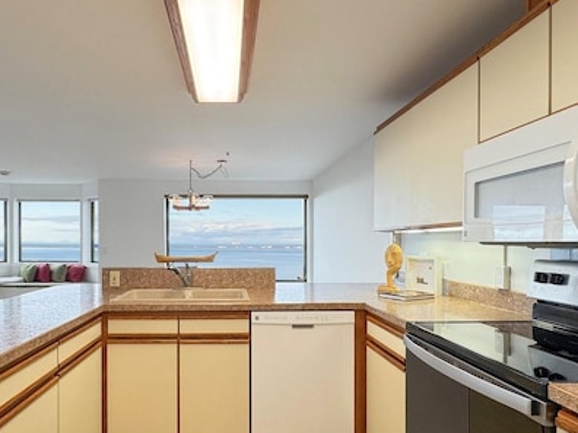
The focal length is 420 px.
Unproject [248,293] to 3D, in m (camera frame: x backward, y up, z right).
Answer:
(-2.79, -0.52, -0.28)

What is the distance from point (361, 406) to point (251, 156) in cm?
369

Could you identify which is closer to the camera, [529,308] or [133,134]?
[529,308]

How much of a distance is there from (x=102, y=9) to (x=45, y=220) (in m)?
7.51

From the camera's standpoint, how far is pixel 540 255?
2022mm

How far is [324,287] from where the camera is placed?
3103mm

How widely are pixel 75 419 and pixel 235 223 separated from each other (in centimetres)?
660

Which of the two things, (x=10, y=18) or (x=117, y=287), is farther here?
(x=117, y=287)

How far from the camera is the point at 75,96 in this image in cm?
291

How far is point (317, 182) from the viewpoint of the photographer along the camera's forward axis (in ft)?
24.8

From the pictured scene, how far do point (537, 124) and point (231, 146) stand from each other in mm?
3651

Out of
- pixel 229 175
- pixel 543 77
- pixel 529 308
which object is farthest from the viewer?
pixel 229 175

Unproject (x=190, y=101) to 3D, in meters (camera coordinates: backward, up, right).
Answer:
(-3.16, 0.87, -0.76)

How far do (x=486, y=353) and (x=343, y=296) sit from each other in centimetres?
133

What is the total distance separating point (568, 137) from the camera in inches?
53.8

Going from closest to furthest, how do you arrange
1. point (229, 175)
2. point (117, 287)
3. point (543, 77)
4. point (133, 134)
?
point (543, 77), point (117, 287), point (133, 134), point (229, 175)

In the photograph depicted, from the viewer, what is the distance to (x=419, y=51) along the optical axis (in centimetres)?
244

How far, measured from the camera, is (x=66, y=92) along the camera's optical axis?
2.81 m

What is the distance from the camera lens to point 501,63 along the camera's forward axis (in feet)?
5.90

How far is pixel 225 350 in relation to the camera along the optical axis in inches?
93.9

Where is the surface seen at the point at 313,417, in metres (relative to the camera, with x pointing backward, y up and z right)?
(-2.44, -1.17, 0.12)

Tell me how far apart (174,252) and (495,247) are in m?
6.46

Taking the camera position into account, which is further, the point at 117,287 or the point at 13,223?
the point at 13,223
